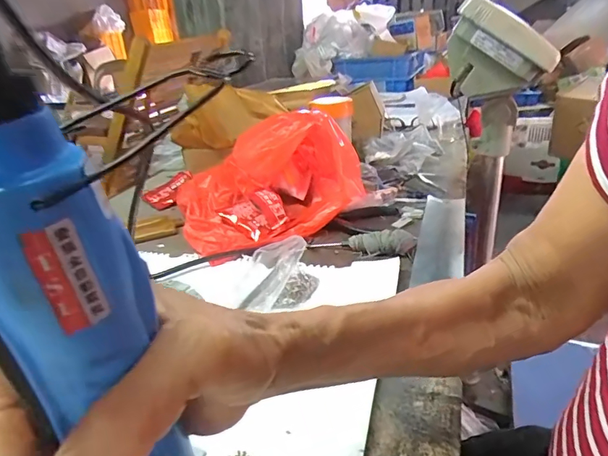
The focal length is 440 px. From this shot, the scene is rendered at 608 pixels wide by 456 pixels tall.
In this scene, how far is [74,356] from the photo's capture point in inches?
4.45

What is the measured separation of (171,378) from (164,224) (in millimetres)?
567

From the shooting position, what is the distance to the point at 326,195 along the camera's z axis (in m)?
0.652

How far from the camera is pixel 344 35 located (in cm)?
160.9

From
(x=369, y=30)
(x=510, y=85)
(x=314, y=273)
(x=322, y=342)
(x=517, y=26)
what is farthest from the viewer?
(x=369, y=30)

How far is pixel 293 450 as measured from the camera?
0.282m

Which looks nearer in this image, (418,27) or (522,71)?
(522,71)

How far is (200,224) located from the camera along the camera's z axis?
590 mm

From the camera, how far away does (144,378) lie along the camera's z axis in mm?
122

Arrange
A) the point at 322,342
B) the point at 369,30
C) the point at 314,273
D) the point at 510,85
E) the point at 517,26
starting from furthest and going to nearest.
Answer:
the point at 369,30
the point at 510,85
the point at 517,26
the point at 314,273
the point at 322,342

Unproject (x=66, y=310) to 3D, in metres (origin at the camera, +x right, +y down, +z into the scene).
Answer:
(-0.057, 0.020, 0.105)

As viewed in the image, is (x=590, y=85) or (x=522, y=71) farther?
(x=590, y=85)

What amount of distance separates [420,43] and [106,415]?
179.4cm

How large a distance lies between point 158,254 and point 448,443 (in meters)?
0.430

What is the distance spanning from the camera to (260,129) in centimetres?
64.7

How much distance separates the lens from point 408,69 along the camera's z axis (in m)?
1.560

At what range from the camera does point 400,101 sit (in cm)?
140.0

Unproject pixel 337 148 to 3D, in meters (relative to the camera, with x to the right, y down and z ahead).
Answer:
(0.046, -0.108, 0.597)

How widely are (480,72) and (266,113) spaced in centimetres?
39.6

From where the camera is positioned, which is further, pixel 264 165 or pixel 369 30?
pixel 369 30

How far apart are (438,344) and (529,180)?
2.459m

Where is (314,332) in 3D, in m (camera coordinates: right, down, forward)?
(0.005, 0.046, 0.193)

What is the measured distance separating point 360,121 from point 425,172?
0.204 m
